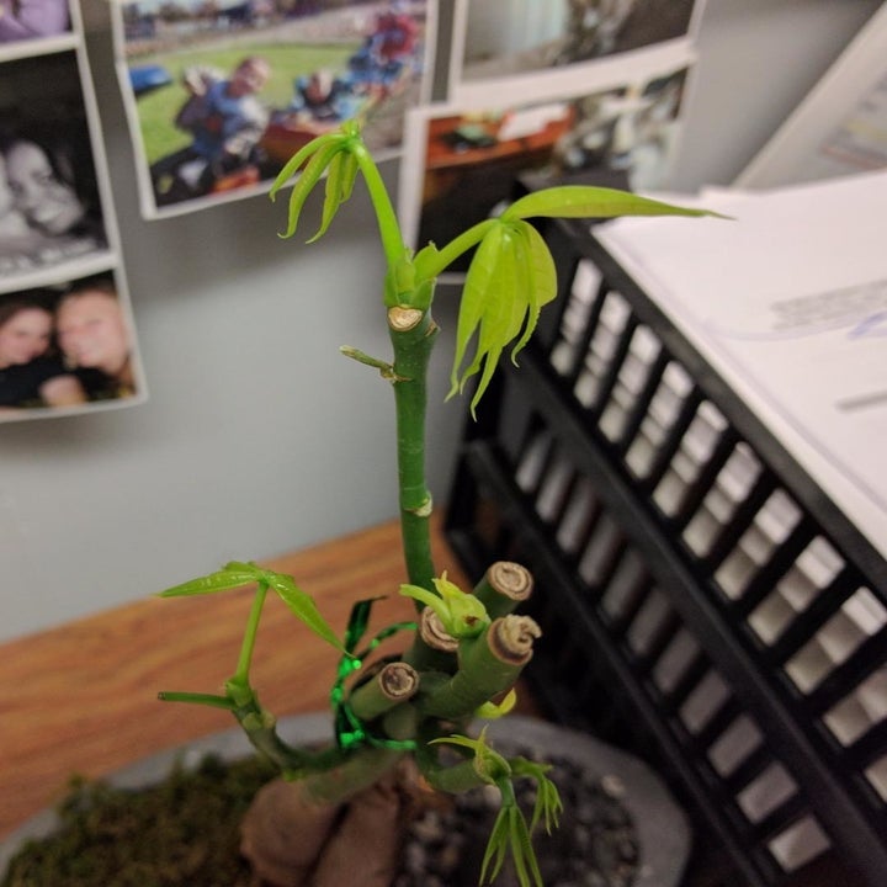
In the real scene, the light green leaf at pixel [594, 205] and the photograph on wall at pixel [537, 145] are separated by 0.290 m, point to point.
The real-world width of the green plastic tie is close to 0.032 m.
The true length of the green bamboo stem at pixel [413, 435], not its pixel size, is 0.074 m.
The longest side of the light green leaf at pixel [594, 205] is approximately 0.048 m.
The distance between the lens and the light green leaf at pixel [594, 205] is 0.307 m.
